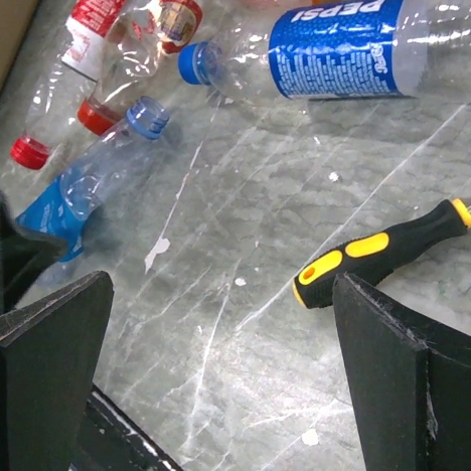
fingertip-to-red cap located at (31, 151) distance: 12.8 inches
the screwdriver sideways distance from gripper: 3.0 inches to the right
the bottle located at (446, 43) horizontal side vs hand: Right
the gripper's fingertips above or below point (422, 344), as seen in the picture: Above
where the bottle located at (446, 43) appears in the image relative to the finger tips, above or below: Above
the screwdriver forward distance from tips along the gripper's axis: 2.3 inches
